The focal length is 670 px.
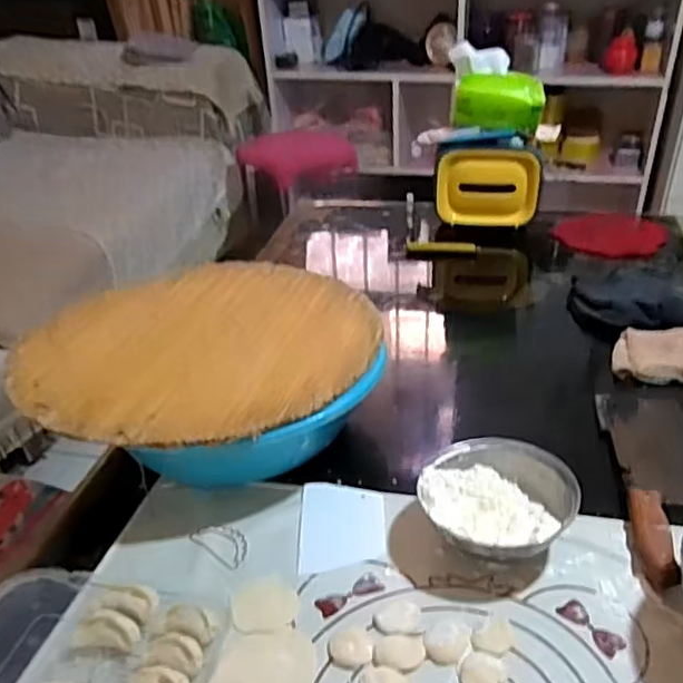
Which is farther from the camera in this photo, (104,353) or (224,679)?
(104,353)

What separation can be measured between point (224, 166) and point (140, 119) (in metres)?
0.306

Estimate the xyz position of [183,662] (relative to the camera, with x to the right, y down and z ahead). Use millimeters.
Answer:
(-130, 269, 520)

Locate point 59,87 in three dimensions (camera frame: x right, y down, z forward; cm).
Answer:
(-85.2, -73.0, 241.2)

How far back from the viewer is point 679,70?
8.408 ft

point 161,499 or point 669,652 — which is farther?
point 161,499

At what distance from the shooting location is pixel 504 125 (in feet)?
4.378

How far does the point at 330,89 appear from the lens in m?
2.786

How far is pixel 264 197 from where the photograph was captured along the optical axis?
277.0 centimetres

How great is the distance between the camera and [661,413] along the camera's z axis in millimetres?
814

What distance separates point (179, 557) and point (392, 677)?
0.264 meters

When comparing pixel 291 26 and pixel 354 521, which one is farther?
pixel 291 26

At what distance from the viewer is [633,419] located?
805mm

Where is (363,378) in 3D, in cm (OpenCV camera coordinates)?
(2.8, 4.8, 72.8)

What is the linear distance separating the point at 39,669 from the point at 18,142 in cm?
220.3

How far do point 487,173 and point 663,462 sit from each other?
2.583 feet

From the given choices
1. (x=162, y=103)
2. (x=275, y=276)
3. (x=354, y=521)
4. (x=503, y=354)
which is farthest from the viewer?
(x=162, y=103)

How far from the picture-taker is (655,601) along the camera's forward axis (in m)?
0.545

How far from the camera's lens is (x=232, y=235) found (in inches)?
93.82

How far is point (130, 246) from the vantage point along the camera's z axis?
1.840 metres

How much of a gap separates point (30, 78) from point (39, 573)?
2.125 metres

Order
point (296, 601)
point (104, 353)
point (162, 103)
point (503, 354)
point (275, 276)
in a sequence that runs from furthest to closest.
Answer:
point (162, 103)
point (503, 354)
point (275, 276)
point (104, 353)
point (296, 601)

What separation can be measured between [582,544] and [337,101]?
7.978ft
